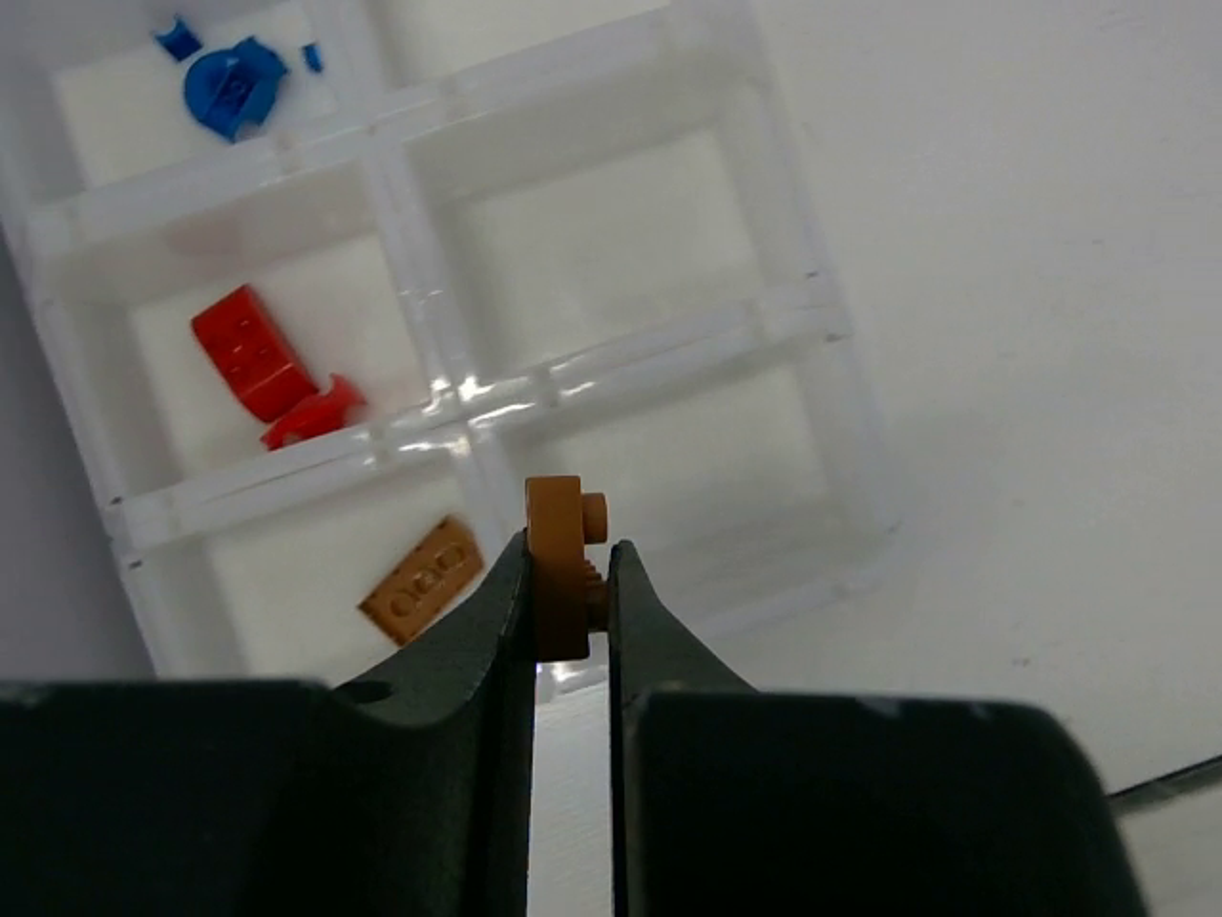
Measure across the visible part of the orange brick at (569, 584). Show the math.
True size ≈ 3.3 cm
Edges: (566, 477), (572, 660)
Apparent size = √((572 - 566)² + (660 - 477)²) = 183 px
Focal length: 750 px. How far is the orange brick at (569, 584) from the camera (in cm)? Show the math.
Distance = focal length · true size / apparent size = 750 · 3.3 / 183 = 13.5 cm
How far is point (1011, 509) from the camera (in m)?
0.388
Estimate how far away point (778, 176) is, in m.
0.341
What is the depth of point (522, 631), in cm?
10.6
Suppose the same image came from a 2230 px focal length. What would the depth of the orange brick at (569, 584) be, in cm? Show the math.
Distance = focal length · true size / apparent size = 2230 · 3.3 / 183 = 40.2 cm
